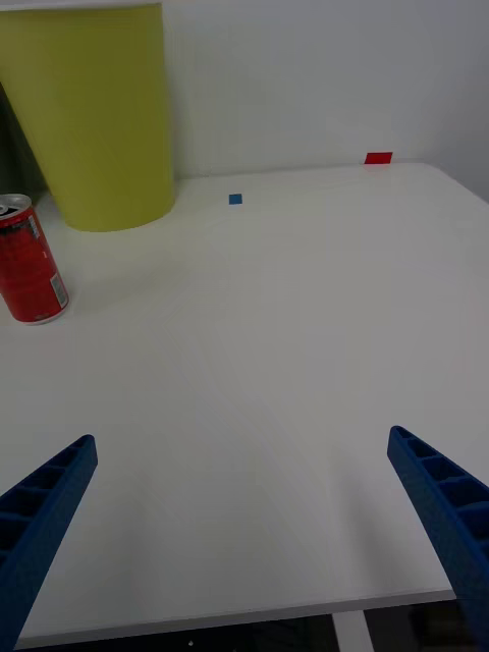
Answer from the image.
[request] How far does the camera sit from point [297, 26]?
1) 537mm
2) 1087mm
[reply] 1
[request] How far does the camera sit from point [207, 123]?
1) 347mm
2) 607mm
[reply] 2
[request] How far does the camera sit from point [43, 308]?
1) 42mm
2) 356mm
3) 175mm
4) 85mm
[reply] 2
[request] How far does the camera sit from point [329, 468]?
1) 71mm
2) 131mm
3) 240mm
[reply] 3
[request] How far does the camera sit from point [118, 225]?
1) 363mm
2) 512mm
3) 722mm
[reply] 2
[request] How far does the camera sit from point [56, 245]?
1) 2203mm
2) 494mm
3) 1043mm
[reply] 2
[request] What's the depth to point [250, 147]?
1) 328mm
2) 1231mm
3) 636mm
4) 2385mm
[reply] 3
